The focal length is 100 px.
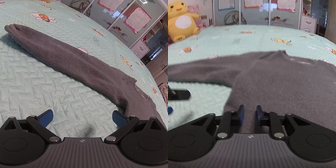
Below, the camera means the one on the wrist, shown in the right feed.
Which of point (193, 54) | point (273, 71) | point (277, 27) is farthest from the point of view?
point (277, 27)

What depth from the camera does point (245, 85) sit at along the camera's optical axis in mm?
193

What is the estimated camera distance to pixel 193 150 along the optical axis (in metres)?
0.04

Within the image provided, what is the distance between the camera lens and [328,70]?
0.898ft

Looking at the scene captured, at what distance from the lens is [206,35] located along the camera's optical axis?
760 millimetres

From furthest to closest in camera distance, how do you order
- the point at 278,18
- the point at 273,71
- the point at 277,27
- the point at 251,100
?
the point at 278,18
the point at 277,27
the point at 273,71
the point at 251,100

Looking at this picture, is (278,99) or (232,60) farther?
(232,60)

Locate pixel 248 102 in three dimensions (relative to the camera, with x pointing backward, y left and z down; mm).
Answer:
(-168, 6, 33)

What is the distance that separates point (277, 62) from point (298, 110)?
17.6 centimetres

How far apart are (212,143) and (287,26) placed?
229.5cm

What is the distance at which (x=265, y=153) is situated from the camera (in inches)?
1.58

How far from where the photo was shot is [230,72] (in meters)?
0.22

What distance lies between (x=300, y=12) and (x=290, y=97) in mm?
2241

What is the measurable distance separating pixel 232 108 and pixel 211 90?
0.297 feet

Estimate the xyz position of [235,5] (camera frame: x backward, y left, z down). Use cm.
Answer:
(-163.1, 38.3, -179.0)

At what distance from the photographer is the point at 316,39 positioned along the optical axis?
0.74 meters

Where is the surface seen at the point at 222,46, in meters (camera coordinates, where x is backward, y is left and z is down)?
(-0.447, 0.149, -0.188)

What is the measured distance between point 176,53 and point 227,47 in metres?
0.36

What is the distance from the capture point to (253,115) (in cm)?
14.3

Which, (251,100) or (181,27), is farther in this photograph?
(181,27)

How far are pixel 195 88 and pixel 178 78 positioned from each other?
85mm

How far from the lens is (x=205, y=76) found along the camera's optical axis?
0.23 meters

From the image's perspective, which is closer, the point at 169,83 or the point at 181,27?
the point at 169,83
